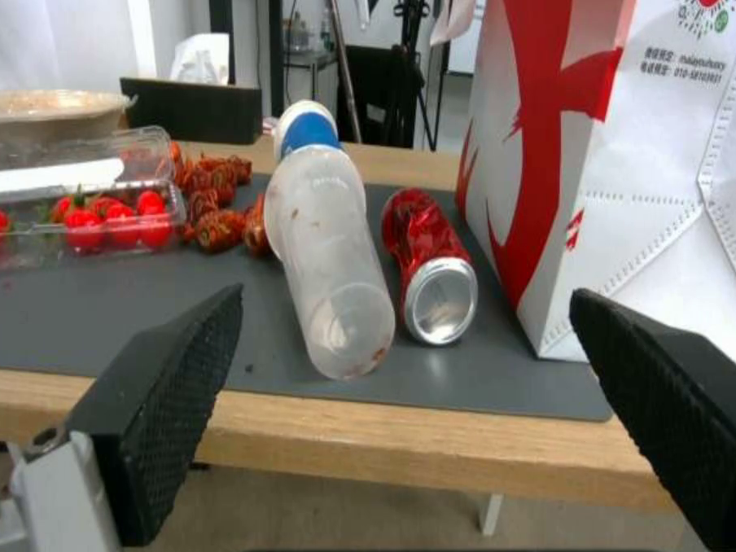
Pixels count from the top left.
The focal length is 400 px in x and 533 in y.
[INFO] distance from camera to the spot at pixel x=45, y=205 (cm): 39.4
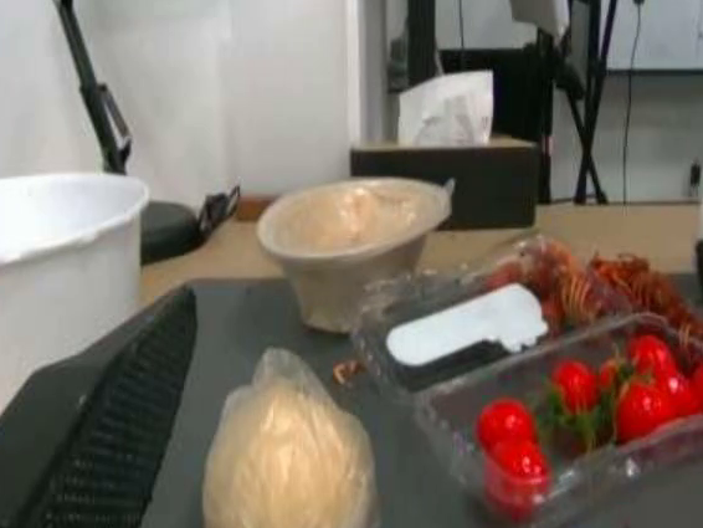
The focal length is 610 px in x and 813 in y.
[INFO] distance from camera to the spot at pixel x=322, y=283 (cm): 46.0
